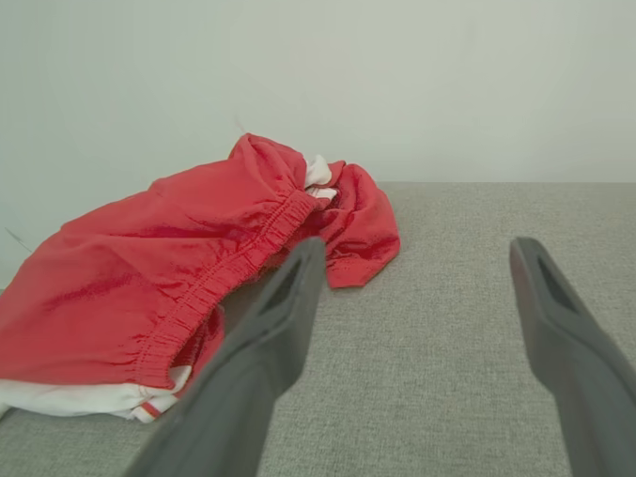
- Which one is deeper in the image, the garment near (167, 284) or the surface at (7, 60)? Answer in a sentence.
- I'd go with the surface at (7, 60).
- Which one is deeper in the image, the surface at (38, 193) or the surface at (73, 435)? Answer in a sentence.
- I'd go with the surface at (38, 193).
- Which one is deeper in the image, the surface at (56, 132) or the surface at (233, 218)? Answer in a sentence.
- I'd go with the surface at (56, 132).
- Which one is deeper in the image, the surface at (585, 247) or the surface at (595, 367)? Answer in a sentence.
- I'd go with the surface at (585, 247).
- Kindly provide the distance between the surface at (73, 435) and the garment near (167, 284). Report lengths in m. Tell me briefly.
- Close to 0.090 meters.
- Work out how far the surface at (585, 247) is from the surface at (233, 218). Report lengths in m. Tell me briefly.
- Around 0.245 meters, point to point.
